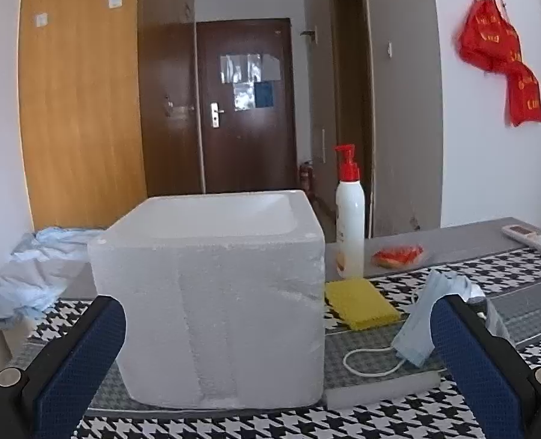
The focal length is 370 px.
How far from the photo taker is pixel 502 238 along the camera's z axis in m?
0.631

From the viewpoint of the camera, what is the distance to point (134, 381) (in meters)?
0.292

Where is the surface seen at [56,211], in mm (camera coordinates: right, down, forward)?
(-967, -21, 1473)

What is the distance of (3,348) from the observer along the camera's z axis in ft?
3.624

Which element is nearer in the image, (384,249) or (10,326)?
(384,249)

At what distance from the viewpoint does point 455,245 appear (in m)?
0.628

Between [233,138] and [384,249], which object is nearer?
[384,249]

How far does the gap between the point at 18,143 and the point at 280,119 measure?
2996 millimetres

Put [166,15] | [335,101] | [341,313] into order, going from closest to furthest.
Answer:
[341,313] < [166,15] < [335,101]

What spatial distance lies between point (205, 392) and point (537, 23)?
6.900 ft

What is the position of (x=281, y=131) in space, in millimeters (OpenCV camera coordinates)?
(122, -968, 3989)

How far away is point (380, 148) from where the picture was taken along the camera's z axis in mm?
2166

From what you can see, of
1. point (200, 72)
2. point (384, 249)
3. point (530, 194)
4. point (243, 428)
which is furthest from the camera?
point (200, 72)

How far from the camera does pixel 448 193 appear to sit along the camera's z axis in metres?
1.519

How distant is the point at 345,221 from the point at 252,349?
0.937 ft

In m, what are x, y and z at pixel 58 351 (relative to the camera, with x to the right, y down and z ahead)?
(-0.053, 0.034, 0.078)

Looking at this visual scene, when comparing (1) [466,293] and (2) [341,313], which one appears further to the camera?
(2) [341,313]

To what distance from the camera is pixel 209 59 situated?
3694mm

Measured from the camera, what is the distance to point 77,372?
7.8 centimetres

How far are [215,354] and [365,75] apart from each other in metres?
2.851

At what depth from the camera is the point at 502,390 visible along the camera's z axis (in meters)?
0.065

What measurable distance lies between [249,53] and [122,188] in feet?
9.262

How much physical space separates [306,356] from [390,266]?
0.333m
